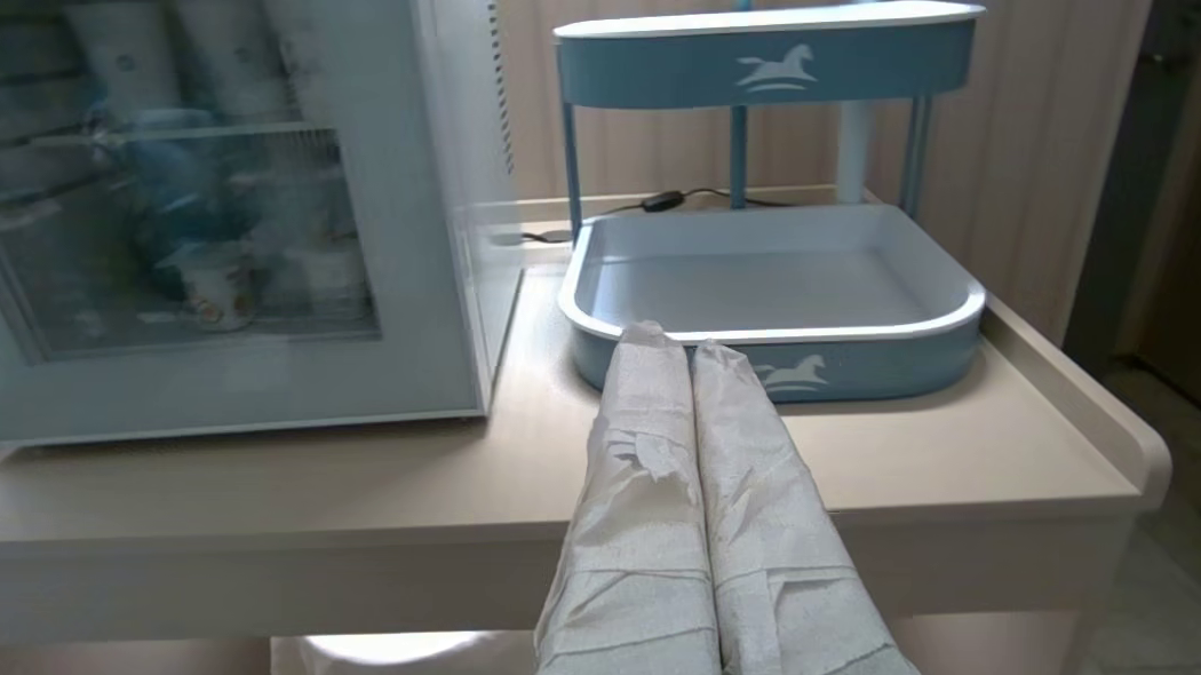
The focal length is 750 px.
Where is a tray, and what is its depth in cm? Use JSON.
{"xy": [820, 287], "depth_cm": 75.0}
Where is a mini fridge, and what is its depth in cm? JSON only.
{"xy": [296, 190], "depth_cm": 47.4}
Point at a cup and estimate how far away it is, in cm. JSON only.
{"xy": [225, 272], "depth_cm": 51.8}
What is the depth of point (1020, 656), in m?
0.61
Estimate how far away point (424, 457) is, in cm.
52.5
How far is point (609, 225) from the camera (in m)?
0.83
